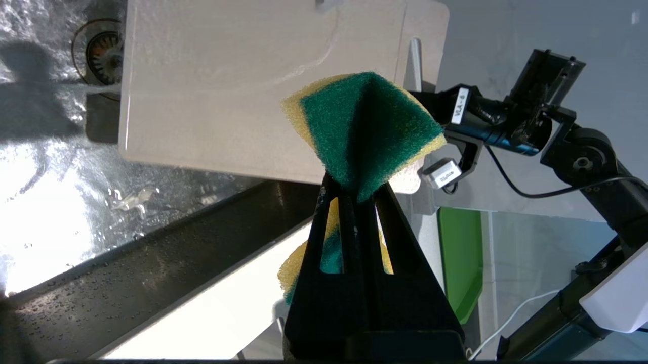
Question: Estimate depth: the spot at (523, 107). (Unit: centimeters) Answer in a sentence.
Answer: The camera sees the spot at (523, 107) at a depth of 38.2 cm.

Question: At what distance from the camera does the spot at (32, 89) appear in centimeters? Answer in a sentence.
Answer: The camera is separated from the spot at (32, 89) by 42.8 cm.

Question: Estimate the true distance between the spot at (32, 89) and the spot at (523, 107). (Unit: centimeters) Answer in a sentence.
Answer: A straight line from the spot at (32, 89) to the spot at (523, 107) would be 62.0 cm long.

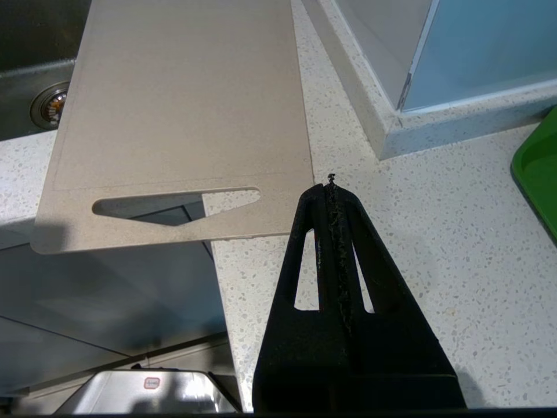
Question: Estimate depth: the spot at (470, 47). (Unit: centimeters) Answer in a sentence.
Answer: The camera sees the spot at (470, 47) at a depth of 28.1 cm.

Question: At what distance from the camera does the spot at (530, 83) appear in centimeters? Answer in a sentence.
Answer: The camera is separated from the spot at (530, 83) by 34.0 cm.

Question: Estimate the true distance between the spot at (96, 325) and the spot at (408, 122). (Unit: centimeters) Answer in a sentence.
Answer: A straight line from the spot at (96, 325) to the spot at (408, 122) would be 67.3 cm long.

